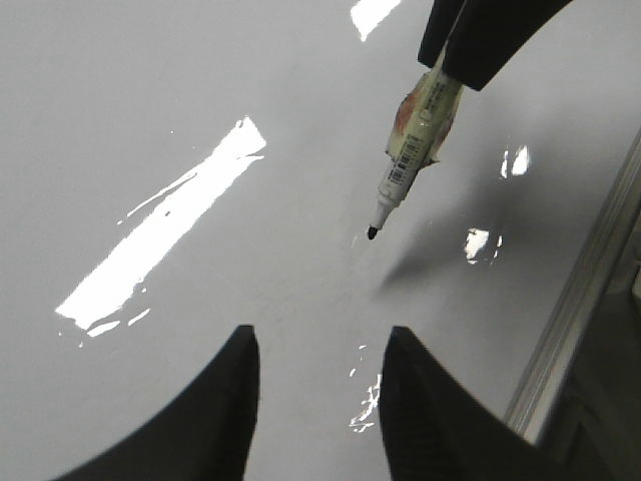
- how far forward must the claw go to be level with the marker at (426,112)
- ~12.4 cm
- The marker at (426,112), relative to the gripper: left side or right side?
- right
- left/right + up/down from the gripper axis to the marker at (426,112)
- right 4.9 cm, up 4.0 cm
